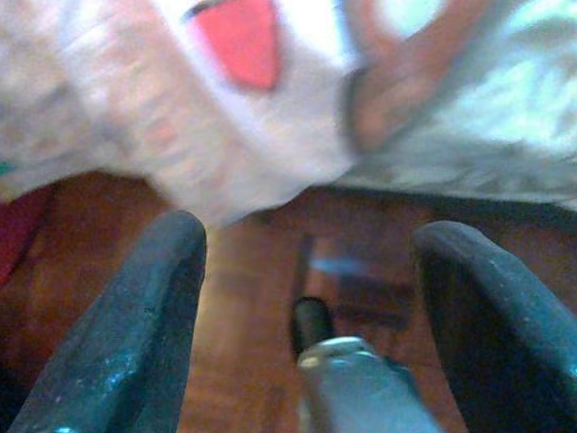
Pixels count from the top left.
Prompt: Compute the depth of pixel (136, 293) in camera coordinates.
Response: 65 mm, roughly.

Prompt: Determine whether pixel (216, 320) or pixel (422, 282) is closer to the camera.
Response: Should be pixel (422, 282).

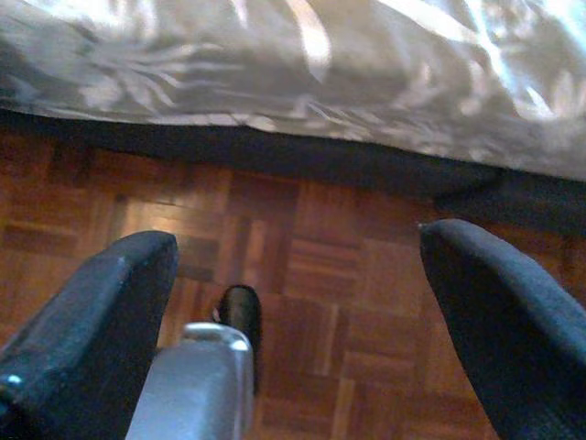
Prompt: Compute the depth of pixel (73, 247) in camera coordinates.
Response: 660 mm, roughly.

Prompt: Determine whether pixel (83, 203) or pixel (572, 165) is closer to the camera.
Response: Should be pixel (572, 165).

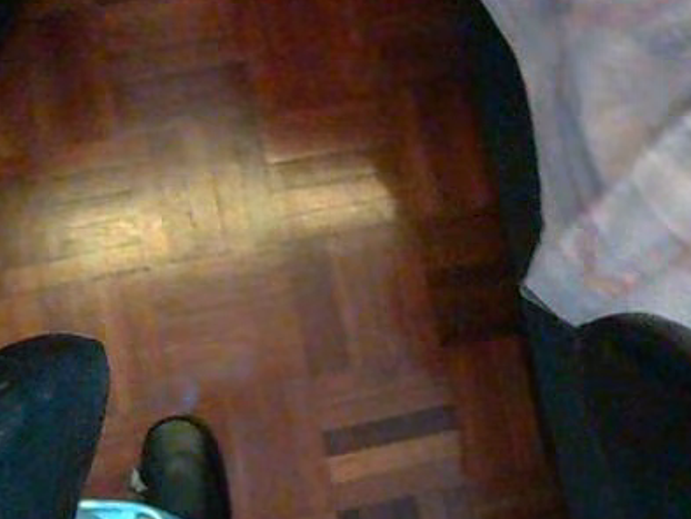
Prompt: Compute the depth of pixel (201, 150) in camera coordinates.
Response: 641 mm, roughly.

